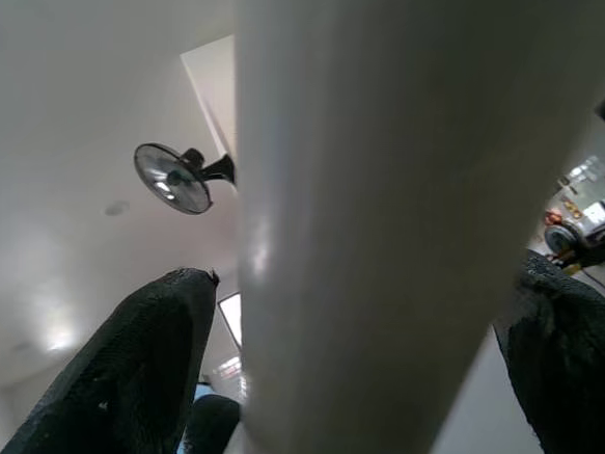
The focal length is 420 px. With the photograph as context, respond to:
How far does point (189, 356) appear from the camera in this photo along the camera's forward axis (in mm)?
83

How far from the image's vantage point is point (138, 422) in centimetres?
6.6

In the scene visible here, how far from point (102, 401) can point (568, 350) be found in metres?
0.074

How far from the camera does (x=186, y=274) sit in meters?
0.093

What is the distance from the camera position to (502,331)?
86 millimetres

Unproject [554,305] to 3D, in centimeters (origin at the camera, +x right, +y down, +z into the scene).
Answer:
(4.4, 1.4, 7.2)

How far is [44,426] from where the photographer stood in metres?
0.057

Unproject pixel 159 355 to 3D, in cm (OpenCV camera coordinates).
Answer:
(-2.5, 2.2, 7.2)

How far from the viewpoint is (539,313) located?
74mm

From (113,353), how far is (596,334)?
0.250 ft

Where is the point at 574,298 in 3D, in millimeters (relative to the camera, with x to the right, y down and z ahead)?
(47, 12, 71)

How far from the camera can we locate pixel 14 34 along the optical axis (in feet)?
2.709

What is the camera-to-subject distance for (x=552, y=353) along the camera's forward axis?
0.072 metres

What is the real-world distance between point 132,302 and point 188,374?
0.018 metres

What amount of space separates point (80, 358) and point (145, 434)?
16 mm

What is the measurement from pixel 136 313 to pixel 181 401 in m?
0.019

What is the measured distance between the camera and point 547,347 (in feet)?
0.238

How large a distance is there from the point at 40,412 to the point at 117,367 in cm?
1.1
